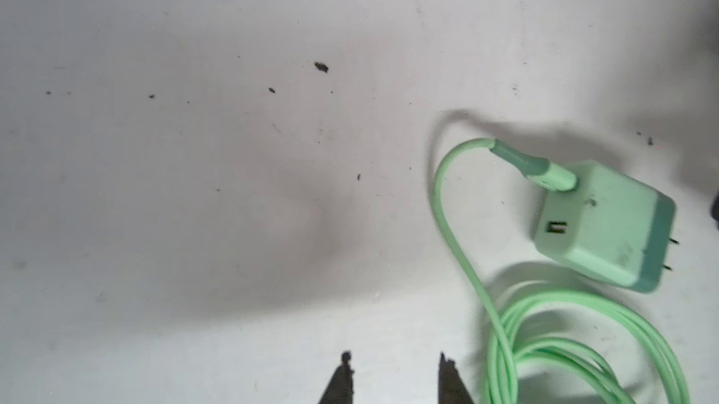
What's the straight-line gap from fingertip to the plug at pixel (603, 229)?
A. 10.0 cm
B. 16.8 cm
=> A.
